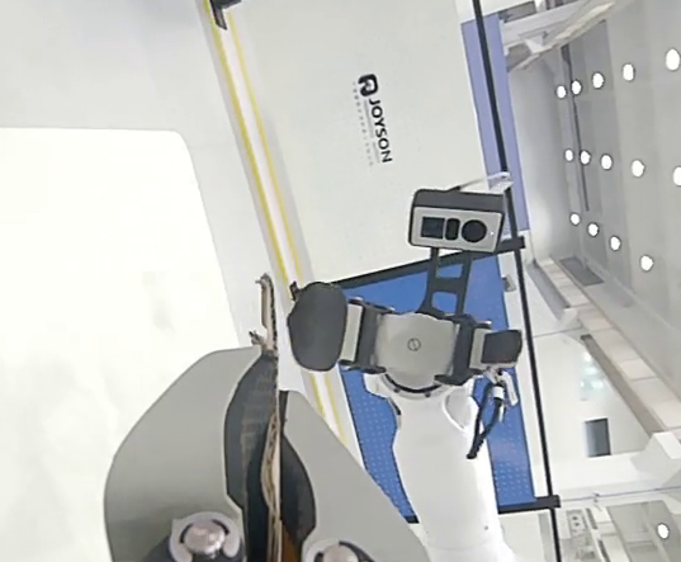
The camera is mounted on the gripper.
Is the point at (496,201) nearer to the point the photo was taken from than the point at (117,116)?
yes
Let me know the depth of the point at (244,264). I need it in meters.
About 2.76 m.
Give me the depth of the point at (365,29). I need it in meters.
Somewhere near 3.05 m.
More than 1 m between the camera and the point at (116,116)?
yes
